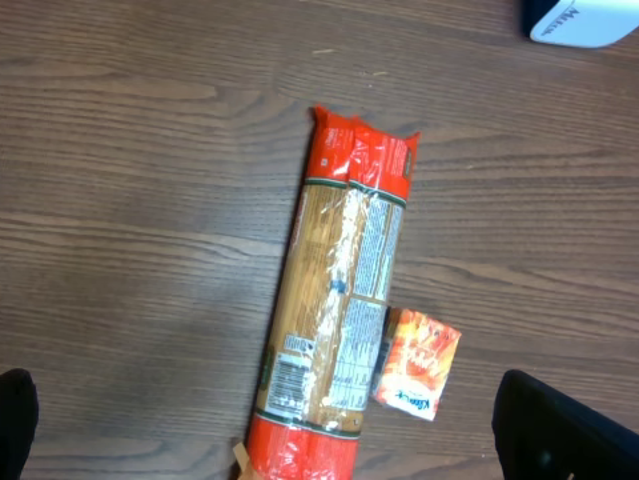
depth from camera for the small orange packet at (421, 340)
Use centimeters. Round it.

33 cm.

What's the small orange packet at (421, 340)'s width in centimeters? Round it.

6 cm.

